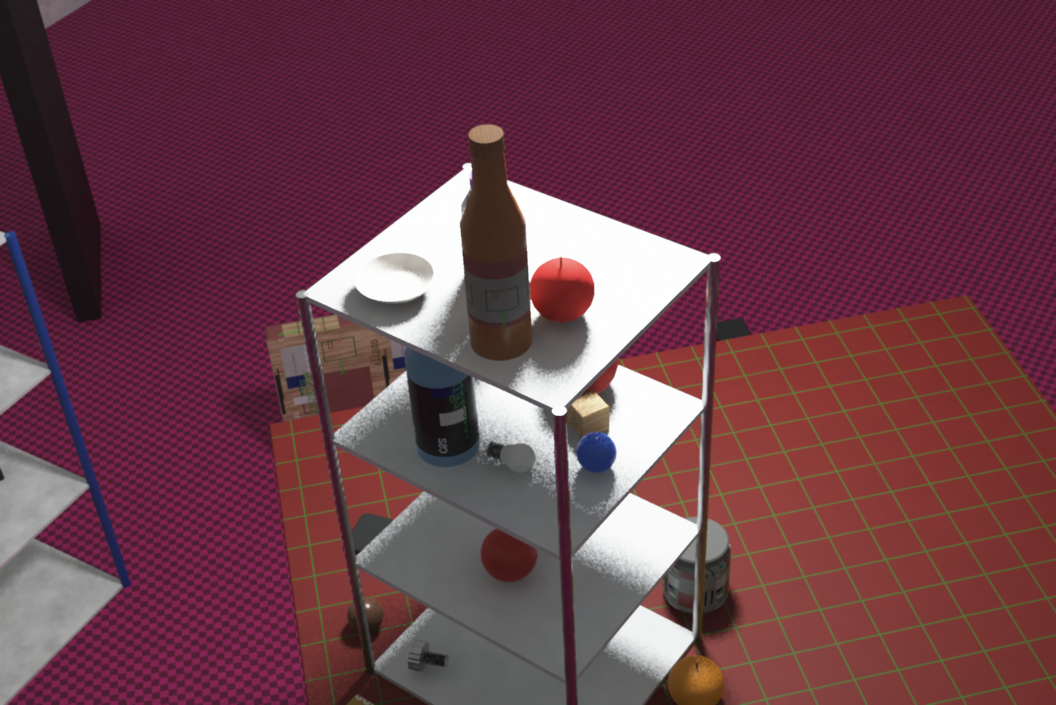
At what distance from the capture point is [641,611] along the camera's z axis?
6.324 ft

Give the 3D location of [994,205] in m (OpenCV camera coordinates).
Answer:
(1.281, -0.402, 4.071)

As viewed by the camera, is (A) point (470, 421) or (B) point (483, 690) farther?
(B) point (483, 690)

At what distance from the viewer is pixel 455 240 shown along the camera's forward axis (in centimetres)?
154.9

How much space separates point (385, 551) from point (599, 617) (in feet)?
0.89

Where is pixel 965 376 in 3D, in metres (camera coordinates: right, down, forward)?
(0.666, 0.036, 2.256)

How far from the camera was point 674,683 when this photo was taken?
5.873ft

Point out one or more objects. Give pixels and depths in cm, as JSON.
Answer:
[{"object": "cube", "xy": [588, 414], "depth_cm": 158.1}]

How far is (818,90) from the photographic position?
4576 mm

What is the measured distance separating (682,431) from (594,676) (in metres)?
0.41

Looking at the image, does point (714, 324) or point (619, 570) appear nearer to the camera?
point (714, 324)

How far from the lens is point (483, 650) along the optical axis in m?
1.89

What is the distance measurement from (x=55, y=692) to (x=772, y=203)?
2.28 metres

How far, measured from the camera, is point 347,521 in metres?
1.70

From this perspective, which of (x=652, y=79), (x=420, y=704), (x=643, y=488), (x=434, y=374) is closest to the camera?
(x=434, y=374)

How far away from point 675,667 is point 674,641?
86 mm

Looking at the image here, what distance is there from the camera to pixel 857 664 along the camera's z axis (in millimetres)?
1856

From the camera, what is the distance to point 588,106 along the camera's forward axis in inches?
179.70
